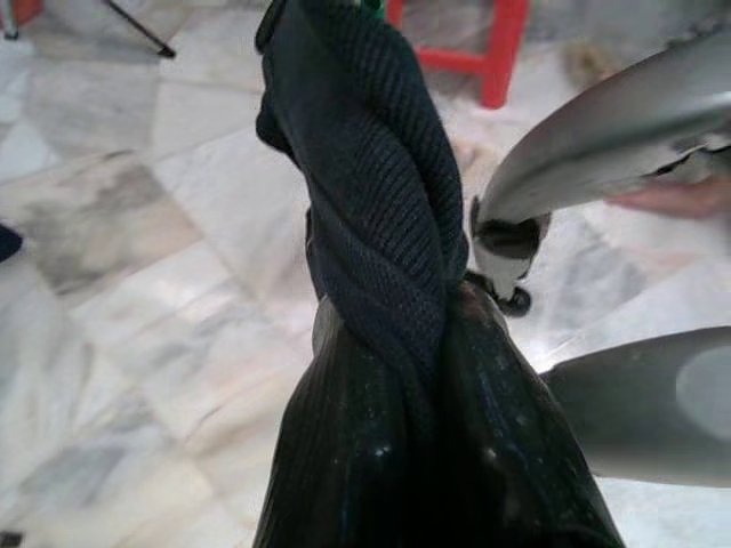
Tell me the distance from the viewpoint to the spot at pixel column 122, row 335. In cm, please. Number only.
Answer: 88.5
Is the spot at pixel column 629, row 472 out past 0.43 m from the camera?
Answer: nope
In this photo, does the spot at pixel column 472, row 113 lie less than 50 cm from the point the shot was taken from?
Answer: nope
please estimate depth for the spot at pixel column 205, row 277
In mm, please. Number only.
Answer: 913
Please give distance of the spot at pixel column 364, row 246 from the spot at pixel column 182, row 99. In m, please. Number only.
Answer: 1.127
